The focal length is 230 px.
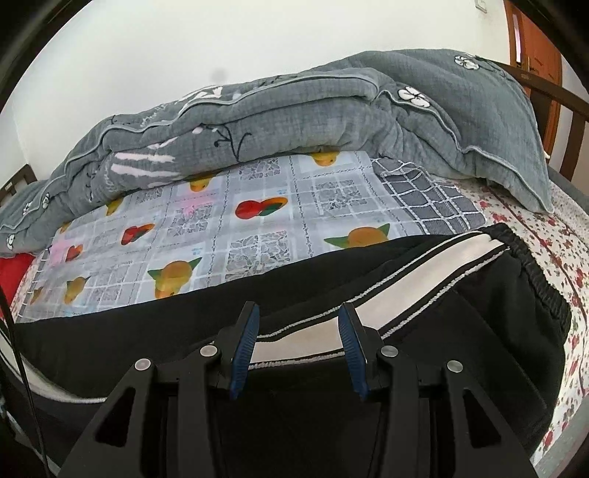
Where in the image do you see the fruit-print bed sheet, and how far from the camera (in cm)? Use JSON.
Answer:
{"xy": [258, 220], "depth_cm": 31.9}

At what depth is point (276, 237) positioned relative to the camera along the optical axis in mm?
287

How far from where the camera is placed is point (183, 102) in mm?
394

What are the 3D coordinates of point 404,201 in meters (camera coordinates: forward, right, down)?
(0.312, 0.159, -0.075)

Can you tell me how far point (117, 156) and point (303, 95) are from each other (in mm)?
403

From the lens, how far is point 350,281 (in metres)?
0.188

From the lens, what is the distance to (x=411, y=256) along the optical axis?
18.5 centimetres

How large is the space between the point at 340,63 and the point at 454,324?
2.124 ft

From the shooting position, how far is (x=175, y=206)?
37.5 cm

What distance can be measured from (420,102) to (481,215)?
0.829 ft

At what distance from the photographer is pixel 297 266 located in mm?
212

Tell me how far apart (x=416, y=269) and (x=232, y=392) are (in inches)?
6.24

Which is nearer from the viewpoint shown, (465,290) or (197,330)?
(465,290)

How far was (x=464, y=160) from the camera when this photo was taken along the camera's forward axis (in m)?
0.318

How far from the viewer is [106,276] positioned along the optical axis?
0.271m

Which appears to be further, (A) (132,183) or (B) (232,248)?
(A) (132,183)

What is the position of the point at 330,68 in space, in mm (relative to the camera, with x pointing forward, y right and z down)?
(462, 84, -488)

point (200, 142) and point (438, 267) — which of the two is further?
point (200, 142)
